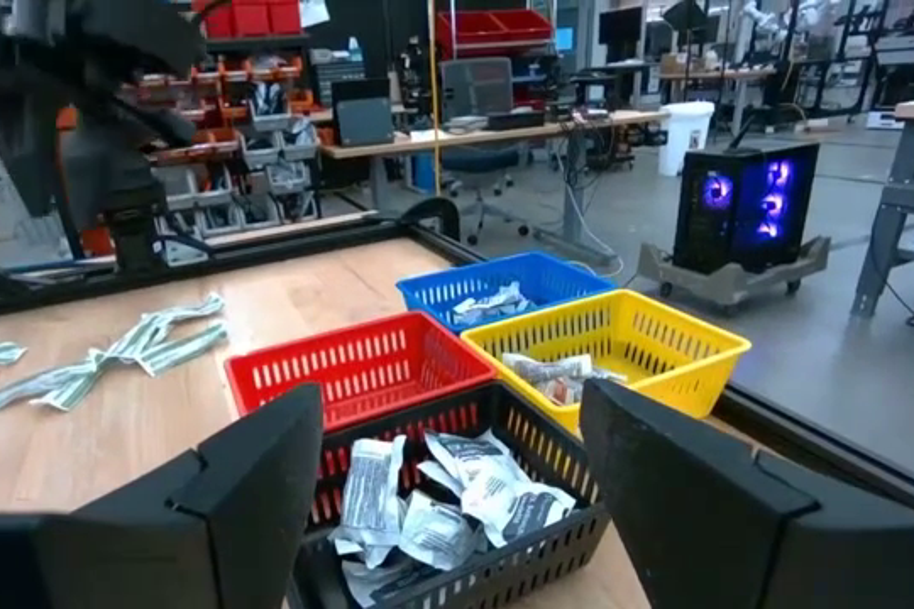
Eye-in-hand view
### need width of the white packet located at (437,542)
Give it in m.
approx. 0.035 m

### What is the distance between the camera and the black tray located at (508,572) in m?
approx. 0.236 m

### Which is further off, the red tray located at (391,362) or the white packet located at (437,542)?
the red tray

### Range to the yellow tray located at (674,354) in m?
approx. 0.388 m

